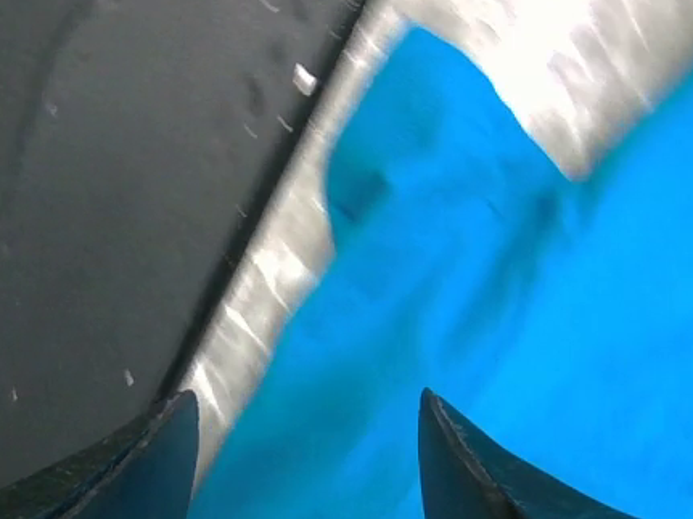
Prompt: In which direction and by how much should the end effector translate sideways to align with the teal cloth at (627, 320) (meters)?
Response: right by 0.103

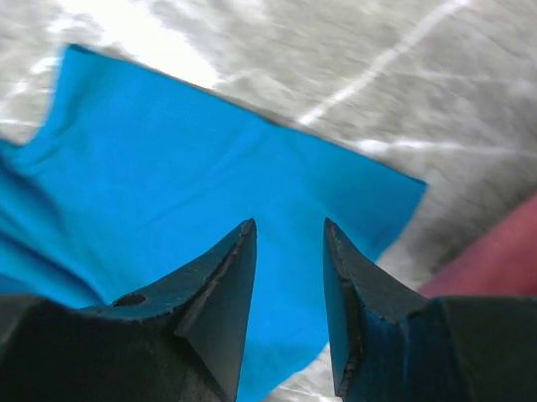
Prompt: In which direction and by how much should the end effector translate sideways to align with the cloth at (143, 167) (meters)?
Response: left by 0.073

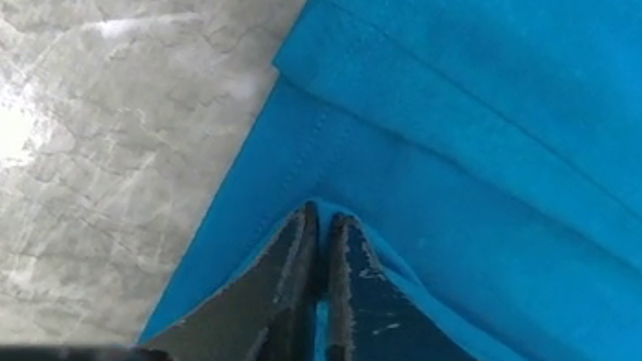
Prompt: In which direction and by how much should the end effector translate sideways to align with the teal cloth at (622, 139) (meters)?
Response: right by 0.076

